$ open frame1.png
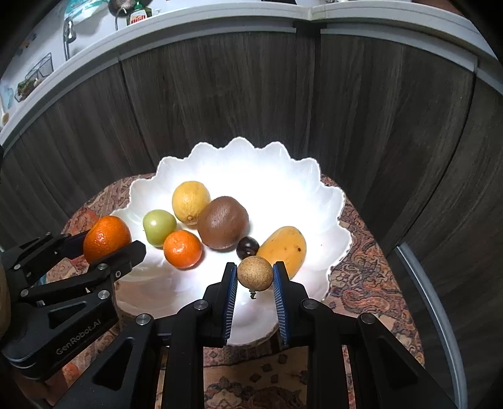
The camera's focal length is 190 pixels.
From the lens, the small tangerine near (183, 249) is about 7.9 inches away.
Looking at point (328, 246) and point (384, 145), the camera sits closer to point (328, 246).
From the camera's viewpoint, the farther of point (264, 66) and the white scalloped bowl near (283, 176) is point (264, 66).
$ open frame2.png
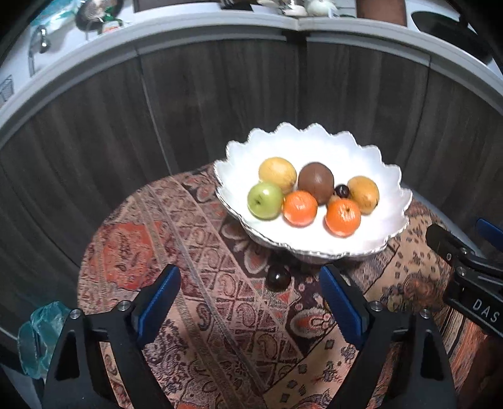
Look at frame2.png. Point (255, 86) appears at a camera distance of 17.2 inches.
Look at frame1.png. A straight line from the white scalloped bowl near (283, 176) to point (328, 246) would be 5.0 inches long.
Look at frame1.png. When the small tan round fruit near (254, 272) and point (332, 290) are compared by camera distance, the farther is point (332, 290).
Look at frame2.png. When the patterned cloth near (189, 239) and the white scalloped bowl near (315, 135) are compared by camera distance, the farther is the white scalloped bowl.
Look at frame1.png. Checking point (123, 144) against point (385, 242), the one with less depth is point (385, 242).
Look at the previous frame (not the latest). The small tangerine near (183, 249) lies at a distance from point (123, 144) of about 14.7 inches.
